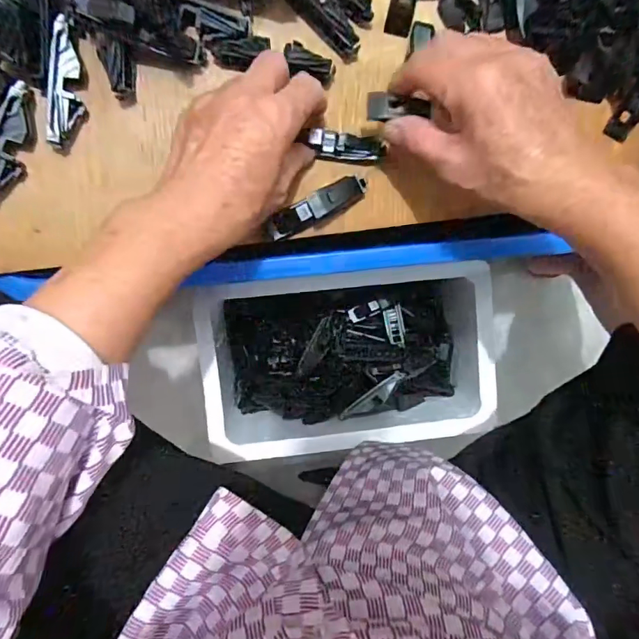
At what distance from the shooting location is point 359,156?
323mm

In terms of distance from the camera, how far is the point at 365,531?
0.32 meters

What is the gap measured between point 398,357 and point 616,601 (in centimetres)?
27.2

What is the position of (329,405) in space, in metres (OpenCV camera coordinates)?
(0.012, 0.099, 0.520)

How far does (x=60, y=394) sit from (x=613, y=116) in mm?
413

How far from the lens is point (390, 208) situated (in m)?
0.34

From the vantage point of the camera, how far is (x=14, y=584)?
199 millimetres

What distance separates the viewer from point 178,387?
689 mm

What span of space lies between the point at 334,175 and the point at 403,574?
0.921 feet

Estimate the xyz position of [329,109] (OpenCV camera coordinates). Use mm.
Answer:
(8, -153, 329)

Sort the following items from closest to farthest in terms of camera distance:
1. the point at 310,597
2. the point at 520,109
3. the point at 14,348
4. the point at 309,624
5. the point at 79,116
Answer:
the point at 14,348 → the point at 309,624 → the point at 520,109 → the point at 310,597 → the point at 79,116

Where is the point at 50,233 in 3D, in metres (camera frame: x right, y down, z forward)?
(-0.195, -0.063, 0.328)

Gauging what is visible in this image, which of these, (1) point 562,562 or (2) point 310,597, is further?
(1) point 562,562

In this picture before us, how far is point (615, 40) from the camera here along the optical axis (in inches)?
12.70

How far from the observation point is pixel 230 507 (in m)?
0.31

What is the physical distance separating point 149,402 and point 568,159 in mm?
603

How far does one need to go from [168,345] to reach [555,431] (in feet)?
1.73

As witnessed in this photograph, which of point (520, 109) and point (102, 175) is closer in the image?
point (520, 109)

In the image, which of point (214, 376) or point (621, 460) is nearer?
point (621, 460)

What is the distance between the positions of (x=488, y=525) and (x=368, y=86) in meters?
0.33

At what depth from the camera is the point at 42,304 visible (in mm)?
212

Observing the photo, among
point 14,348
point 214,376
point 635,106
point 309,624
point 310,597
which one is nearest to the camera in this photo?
point 14,348

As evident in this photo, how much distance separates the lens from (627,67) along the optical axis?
33.1cm
